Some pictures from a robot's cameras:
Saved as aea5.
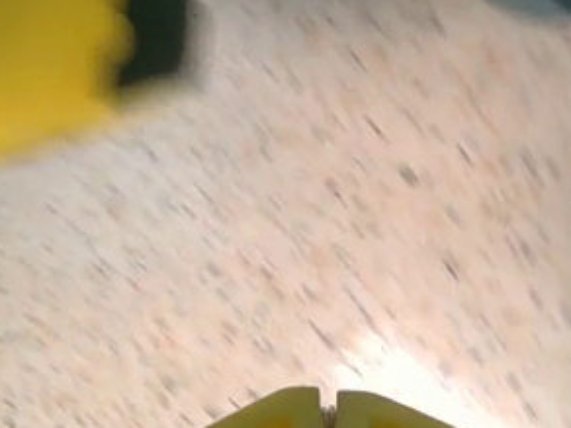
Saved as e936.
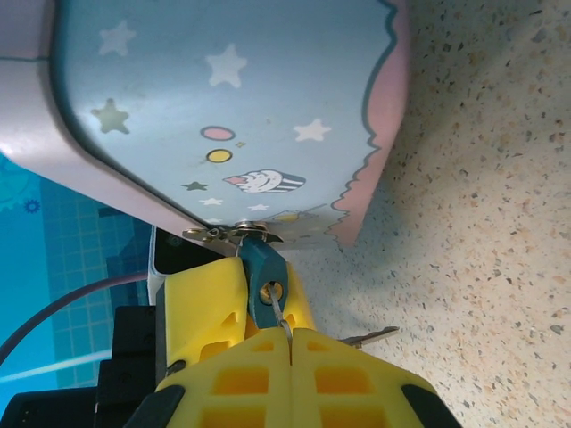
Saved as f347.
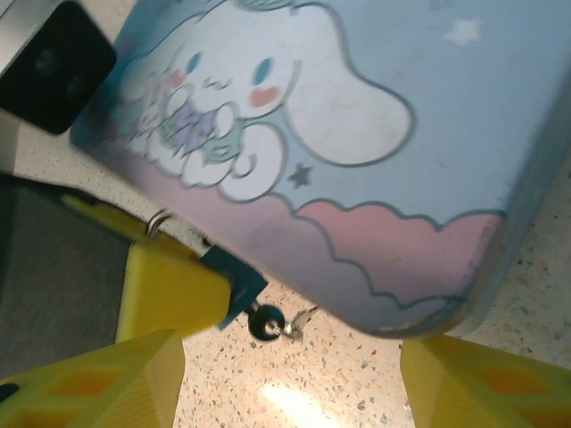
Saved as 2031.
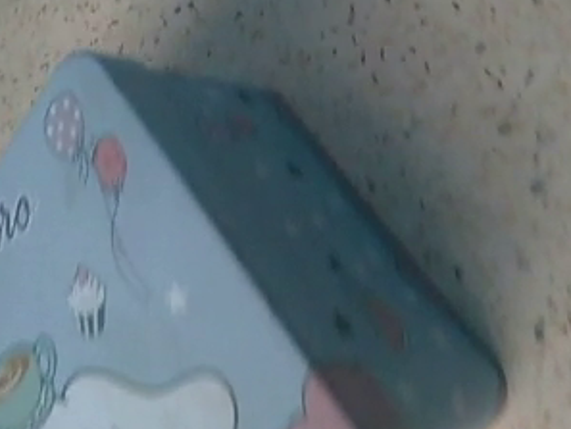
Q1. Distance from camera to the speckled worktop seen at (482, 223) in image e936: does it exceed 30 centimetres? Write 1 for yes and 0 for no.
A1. 0

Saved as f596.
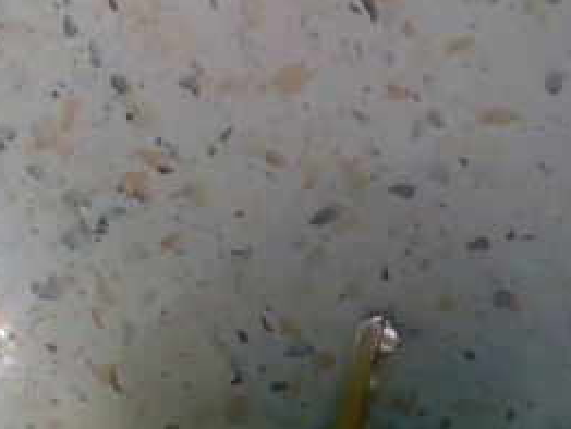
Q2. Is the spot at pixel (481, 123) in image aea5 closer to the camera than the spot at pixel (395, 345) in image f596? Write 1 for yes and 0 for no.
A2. 0

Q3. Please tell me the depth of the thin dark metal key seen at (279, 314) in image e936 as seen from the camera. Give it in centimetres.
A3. 11.9 centimetres

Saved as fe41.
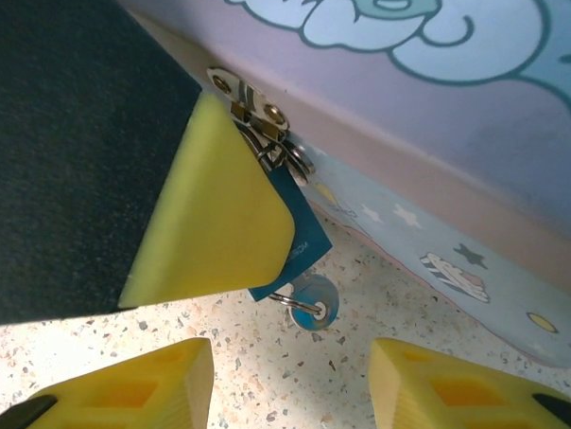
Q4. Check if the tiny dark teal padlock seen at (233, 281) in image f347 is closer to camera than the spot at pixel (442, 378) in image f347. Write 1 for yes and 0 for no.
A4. 0

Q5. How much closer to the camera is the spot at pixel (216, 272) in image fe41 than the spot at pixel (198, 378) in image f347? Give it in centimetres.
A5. 13.3 centimetres

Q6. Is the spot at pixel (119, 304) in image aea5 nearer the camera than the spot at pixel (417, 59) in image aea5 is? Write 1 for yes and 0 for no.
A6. 0

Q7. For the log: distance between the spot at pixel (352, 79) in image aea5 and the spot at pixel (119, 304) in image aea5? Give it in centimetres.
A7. 11.2 centimetres

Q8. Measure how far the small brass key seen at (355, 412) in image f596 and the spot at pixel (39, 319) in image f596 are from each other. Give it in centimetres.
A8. 3.4 centimetres

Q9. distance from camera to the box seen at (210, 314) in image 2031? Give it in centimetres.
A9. 16.0 centimetres

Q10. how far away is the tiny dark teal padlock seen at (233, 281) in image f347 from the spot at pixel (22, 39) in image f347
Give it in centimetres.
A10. 10.2 centimetres

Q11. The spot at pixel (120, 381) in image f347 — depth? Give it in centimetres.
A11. 6.6 centimetres

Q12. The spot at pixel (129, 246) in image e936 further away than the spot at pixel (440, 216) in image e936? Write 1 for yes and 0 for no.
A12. 1

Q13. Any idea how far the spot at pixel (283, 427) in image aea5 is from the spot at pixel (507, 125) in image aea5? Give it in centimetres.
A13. 10.4 centimetres

